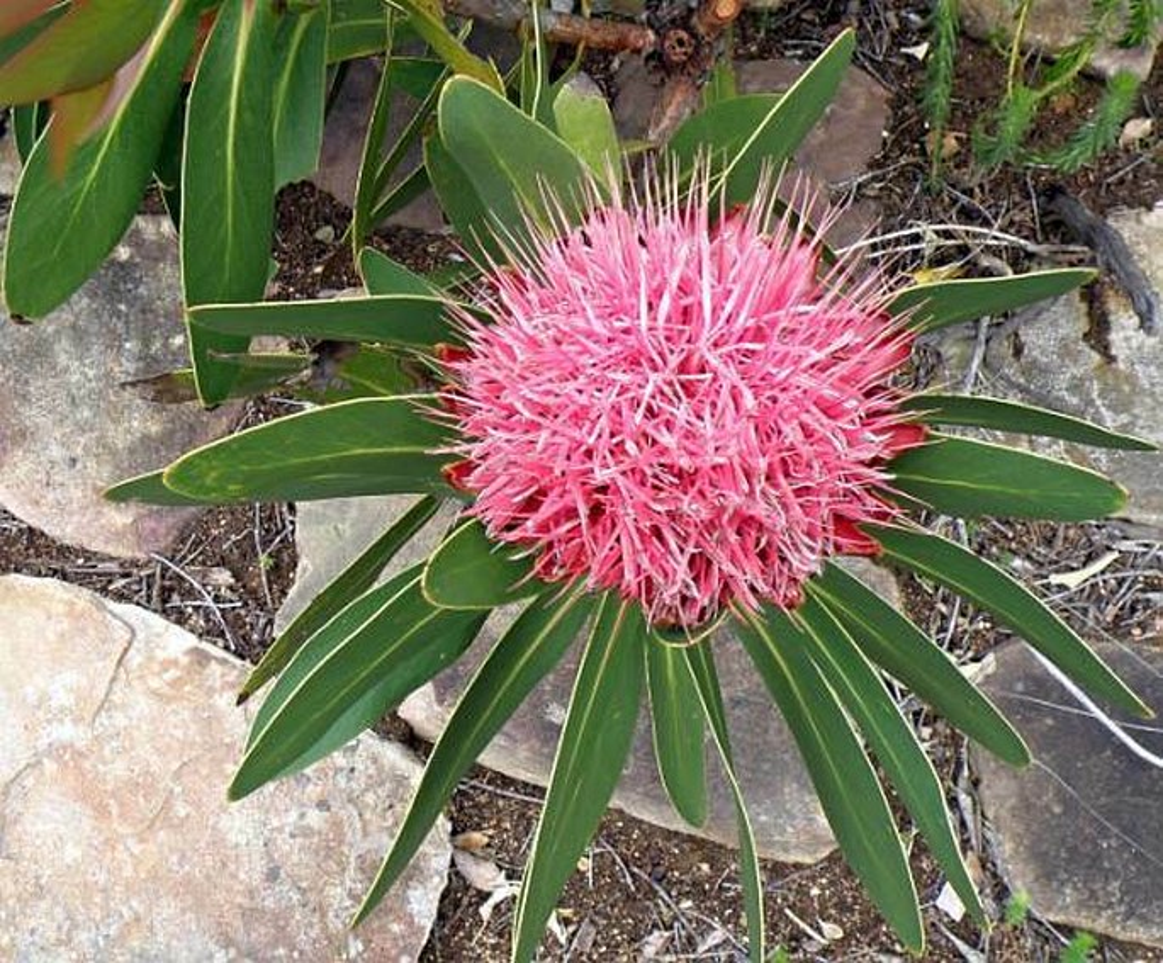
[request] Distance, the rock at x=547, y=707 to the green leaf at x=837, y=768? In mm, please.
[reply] Looks like 175 millimetres.
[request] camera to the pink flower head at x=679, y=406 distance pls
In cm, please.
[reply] 44.1 centimetres, roughly.
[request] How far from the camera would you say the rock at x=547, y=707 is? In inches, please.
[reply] Maybe 27.3 inches.
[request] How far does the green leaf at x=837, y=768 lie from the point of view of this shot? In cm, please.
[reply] Close to 54.0 centimetres.
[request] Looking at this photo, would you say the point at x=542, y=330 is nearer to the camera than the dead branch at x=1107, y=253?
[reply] yes
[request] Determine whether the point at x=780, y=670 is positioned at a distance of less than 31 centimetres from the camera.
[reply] no
